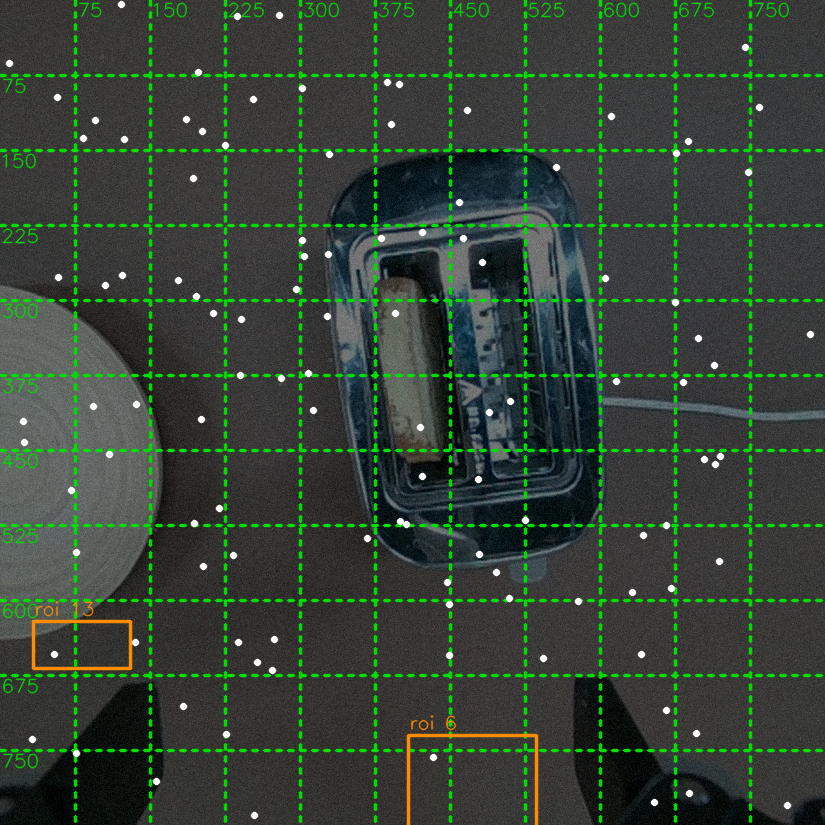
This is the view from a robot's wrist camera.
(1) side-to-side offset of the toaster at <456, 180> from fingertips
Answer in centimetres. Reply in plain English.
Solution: About 3.7 cm to the right, I think.
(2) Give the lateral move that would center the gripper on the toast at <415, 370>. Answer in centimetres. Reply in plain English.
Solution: About 1.3 cm to the right.
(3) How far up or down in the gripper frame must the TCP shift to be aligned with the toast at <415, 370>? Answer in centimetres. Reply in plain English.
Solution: I'd say 7.0 cm up.
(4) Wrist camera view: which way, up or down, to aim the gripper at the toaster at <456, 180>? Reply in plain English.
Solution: Up.
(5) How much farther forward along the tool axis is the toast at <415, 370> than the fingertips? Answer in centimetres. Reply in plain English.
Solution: Approximately 23.1 cm.
